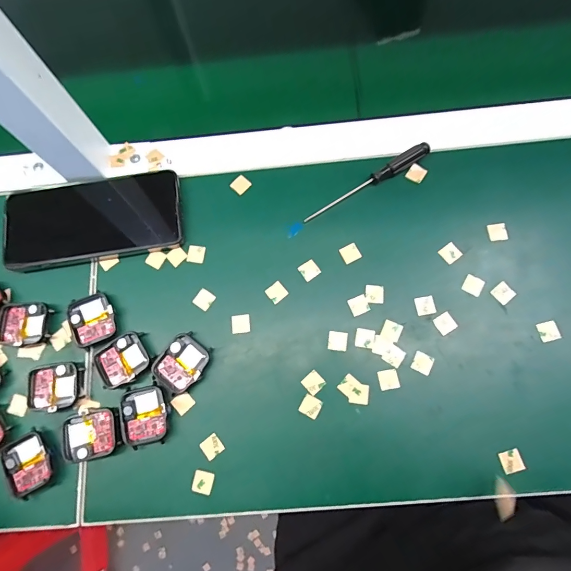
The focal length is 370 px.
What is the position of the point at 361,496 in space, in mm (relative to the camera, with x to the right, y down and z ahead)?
(59, 162, 281)

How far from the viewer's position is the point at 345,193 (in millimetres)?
342

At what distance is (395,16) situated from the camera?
0.94 metres

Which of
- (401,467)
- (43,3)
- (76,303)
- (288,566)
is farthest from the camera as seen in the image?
(43,3)

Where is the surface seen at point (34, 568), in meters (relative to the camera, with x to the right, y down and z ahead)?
(-0.634, 0.714, 0.917)

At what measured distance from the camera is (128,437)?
295 millimetres

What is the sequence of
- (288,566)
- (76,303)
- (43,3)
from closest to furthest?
(76,303)
(288,566)
(43,3)

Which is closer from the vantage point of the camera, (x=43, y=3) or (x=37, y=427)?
(x=37, y=427)

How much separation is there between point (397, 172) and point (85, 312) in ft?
1.02

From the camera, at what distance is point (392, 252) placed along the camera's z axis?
1.094 feet

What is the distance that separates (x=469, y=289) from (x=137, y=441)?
30.5 cm

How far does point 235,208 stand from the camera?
350 mm

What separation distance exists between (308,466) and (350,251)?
18.4 centimetres

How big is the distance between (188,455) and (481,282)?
0.935ft

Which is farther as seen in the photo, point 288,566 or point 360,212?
point 288,566

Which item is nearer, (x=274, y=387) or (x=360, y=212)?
(x=274, y=387)

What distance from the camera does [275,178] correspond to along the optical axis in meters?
0.35

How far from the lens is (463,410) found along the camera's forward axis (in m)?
0.29

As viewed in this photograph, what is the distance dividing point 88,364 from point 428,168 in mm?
354

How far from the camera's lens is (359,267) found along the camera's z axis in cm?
32.9

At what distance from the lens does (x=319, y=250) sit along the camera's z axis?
0.33 metres

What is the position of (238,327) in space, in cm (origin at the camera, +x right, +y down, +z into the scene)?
(-4.1, 3.6, 31.9)

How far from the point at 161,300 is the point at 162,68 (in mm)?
663
